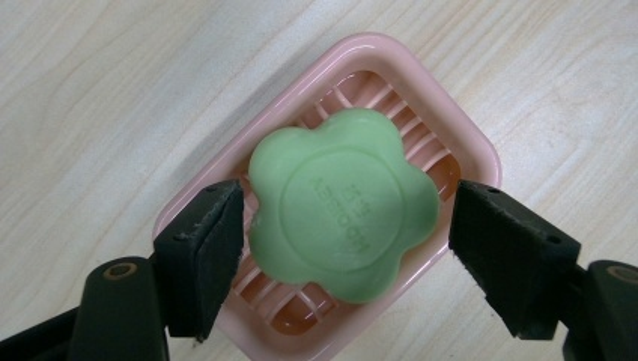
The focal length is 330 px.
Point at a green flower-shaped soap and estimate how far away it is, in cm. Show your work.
Location: (348, 211)
Edge pixels: (342, 112), (346, 300)
Size in the image = √((346 − 342)² + (300 − 112)²) = 188 px
Physical size ≈ 6.1 cm
Depth = focal length × physical size ÷ size in the image = 330 × 6.1 ÷ 188 = 10.7 cm
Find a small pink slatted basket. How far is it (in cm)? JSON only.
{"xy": [285, 321], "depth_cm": 14.0}
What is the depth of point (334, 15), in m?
0.148
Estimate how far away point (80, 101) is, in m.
0.147
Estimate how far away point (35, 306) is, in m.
0.153
